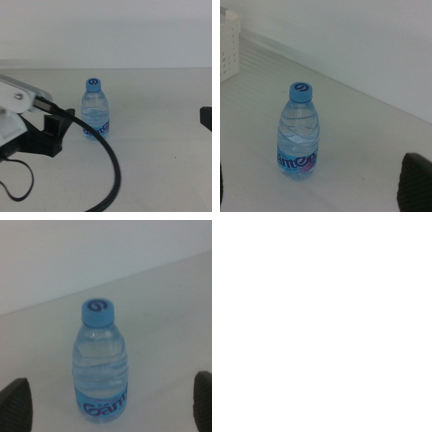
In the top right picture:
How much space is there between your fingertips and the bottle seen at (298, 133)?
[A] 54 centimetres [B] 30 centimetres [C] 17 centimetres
B
